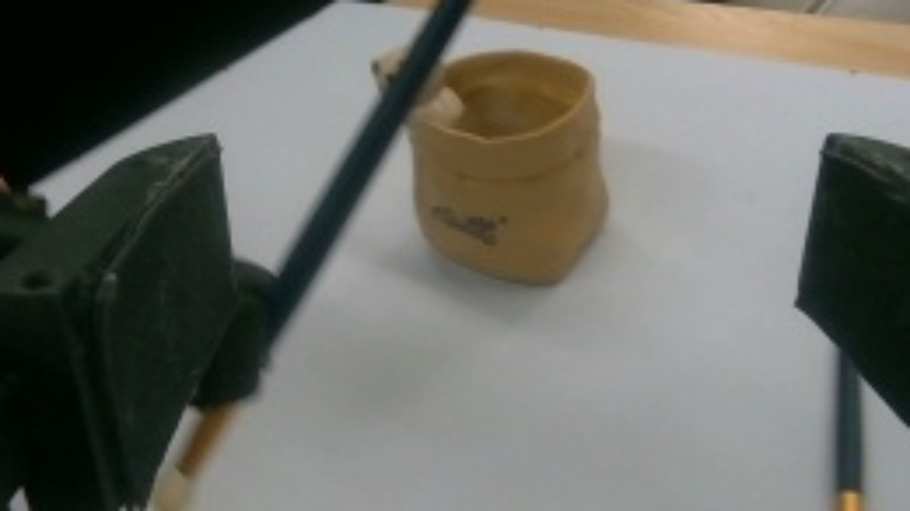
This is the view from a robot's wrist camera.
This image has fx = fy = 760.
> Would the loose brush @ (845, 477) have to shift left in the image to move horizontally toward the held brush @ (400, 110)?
Yes
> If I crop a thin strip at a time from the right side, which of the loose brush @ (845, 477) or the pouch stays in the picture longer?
The pouch
